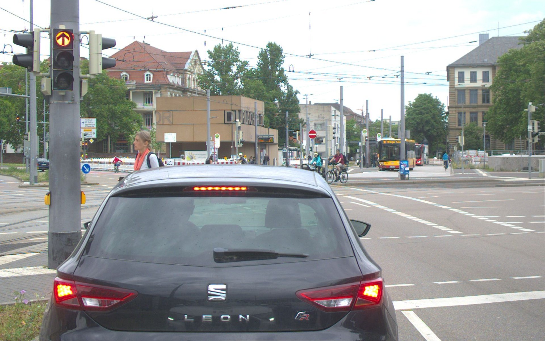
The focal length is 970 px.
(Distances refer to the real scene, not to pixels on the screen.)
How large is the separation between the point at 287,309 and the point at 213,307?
1.06ft

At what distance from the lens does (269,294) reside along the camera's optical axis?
4.25 m

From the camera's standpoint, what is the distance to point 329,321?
434cm

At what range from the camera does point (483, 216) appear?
84.8 ft

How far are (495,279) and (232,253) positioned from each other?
882 cm

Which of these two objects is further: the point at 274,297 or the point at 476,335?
the point at 476,335

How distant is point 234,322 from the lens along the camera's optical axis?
13.6ft

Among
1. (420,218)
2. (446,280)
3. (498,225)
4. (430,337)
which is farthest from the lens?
(420,218)

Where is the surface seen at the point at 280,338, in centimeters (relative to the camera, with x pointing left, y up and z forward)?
(-4, -73, 416)

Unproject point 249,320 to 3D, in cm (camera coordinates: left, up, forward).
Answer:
(9, -65, 418)

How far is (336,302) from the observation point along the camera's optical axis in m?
4.34

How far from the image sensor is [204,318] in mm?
4175

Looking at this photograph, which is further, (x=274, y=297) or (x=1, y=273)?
(x=1, y=273)

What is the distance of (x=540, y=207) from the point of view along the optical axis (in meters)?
29.2

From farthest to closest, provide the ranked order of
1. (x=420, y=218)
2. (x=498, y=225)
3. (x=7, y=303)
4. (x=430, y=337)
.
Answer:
(x=420, y=218) > (x=498, y=225) > (x=7, y=303) > (x=430, y=337)

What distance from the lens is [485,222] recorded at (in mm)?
23757

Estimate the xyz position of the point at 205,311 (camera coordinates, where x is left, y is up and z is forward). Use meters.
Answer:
(0.28, -0.61, 4.16)

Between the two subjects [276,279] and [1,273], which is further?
[1,273]

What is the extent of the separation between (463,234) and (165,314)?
1689cm

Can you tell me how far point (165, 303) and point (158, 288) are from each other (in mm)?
72

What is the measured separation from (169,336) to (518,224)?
64.7 ft

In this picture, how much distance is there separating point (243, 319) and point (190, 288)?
26cm

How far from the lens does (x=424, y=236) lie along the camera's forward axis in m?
19.7
